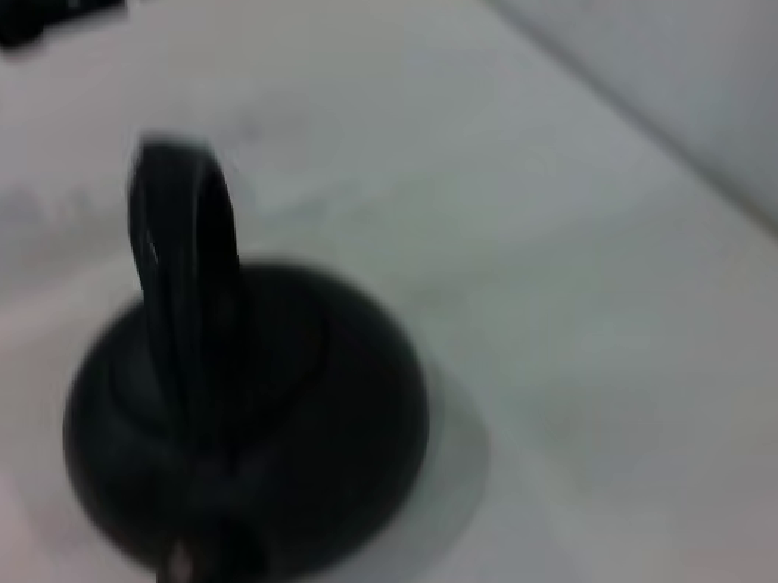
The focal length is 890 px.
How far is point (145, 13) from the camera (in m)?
0.621
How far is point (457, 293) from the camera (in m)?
0.410
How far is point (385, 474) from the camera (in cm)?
29.5
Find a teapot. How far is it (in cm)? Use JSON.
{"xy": [249, 426], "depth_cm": 27.9}
